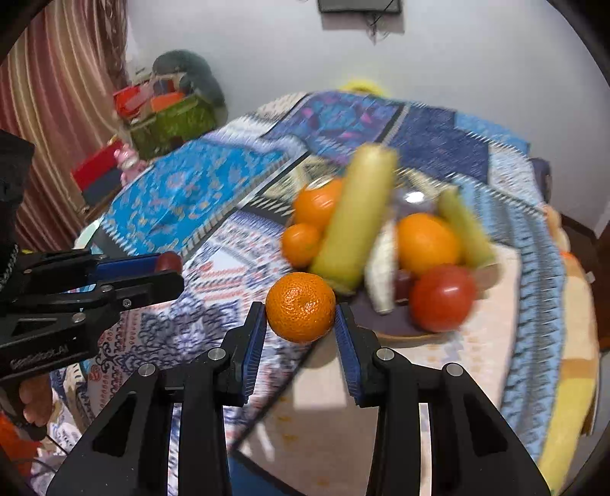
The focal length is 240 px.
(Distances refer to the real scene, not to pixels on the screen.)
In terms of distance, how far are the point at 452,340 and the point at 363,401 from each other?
0.136 m

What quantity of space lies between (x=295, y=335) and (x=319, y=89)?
133.6 cm

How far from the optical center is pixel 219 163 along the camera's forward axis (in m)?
0.320

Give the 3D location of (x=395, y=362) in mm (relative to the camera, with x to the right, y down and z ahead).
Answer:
(34, 38, 71)

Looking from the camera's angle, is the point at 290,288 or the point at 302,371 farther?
the point at 302,371

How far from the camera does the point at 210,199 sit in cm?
29.9

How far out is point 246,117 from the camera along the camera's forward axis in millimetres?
445

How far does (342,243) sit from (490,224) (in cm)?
22.9

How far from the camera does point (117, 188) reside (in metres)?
0.739

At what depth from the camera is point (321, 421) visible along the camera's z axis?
128mm

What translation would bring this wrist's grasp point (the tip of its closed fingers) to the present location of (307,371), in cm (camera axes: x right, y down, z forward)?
(0.6, 4.9, 2.7)

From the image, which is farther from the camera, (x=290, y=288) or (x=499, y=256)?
(x=499, y=256)

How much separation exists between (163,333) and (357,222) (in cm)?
19.0

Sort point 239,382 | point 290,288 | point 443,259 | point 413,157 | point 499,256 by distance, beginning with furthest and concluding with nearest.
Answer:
point 413,157 → point 499,256 → point 443,259 → point 290,288 → point 239,382

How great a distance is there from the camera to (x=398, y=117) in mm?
409

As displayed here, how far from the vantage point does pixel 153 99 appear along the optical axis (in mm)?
939

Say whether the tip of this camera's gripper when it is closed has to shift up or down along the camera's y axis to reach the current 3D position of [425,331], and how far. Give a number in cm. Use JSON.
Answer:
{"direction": "down", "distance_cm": 1.9}

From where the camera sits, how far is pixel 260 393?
14.4 centimetres

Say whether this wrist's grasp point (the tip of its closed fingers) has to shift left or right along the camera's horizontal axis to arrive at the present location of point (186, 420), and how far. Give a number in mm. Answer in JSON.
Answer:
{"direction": "left", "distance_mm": 31}

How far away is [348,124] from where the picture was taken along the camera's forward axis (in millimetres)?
400

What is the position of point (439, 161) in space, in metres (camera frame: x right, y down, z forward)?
(0.236, -0.151, 0.320)

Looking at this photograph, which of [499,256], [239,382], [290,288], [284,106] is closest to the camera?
[239,382]

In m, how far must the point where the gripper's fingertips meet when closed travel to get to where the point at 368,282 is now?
0.062

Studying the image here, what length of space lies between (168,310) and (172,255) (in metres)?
0.094

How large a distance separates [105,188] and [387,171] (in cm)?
103.0

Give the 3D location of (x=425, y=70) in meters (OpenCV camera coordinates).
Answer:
(0.624, -0.889, 0.760)

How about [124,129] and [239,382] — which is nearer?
[239,382]
